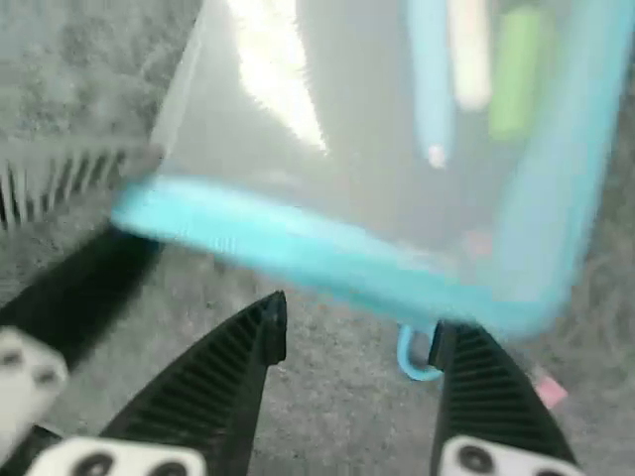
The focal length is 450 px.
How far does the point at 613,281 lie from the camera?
23.7 centimetres

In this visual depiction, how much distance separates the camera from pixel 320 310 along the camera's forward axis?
239 mm

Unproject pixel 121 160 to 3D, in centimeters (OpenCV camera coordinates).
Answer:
(-6.6, -2.5, 14.3)

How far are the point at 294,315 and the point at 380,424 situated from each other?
3.46 inches

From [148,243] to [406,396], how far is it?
0.174m

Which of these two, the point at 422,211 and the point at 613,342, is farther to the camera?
the point at 613,342

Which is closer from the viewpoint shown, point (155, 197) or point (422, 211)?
point (155, 197)

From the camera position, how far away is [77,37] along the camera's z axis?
0.193m

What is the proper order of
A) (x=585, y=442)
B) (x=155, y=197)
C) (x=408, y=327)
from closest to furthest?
(x=155, y=197) → (x=408, y=327) → (x=585, y=442)

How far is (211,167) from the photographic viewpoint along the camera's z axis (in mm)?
207

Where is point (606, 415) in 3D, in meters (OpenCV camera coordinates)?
(0.166, 0.105, 0.265)

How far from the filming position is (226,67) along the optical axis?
0.647 feet

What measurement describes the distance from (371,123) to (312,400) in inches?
6.29

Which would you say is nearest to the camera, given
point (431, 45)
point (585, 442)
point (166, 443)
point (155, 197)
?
point (166, 443)

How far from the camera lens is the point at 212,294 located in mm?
236

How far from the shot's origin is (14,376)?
0.117 meters

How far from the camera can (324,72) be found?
0.196m

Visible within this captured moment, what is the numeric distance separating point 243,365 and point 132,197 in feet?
0.239

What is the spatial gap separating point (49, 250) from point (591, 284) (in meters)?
0.281

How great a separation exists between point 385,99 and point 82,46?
13.3cm

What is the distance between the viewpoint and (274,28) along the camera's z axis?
0.193 m

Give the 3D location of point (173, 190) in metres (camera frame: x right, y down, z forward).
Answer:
(-0.050, -0.015, 0.146)

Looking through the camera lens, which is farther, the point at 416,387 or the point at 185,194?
the point at 416,387
